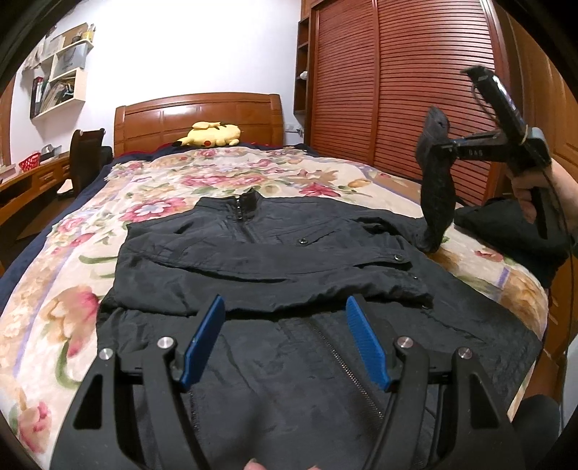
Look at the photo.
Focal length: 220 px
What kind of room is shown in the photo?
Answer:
It is a bedroom.
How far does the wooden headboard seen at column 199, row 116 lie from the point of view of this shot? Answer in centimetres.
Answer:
Approximately 149.6 cm
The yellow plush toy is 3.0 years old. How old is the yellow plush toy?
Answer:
3.0 years
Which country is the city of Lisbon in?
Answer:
Portugal
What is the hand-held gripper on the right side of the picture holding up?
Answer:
A sleeve of the black jacket
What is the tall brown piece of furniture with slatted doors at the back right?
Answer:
A louvred wardrobe
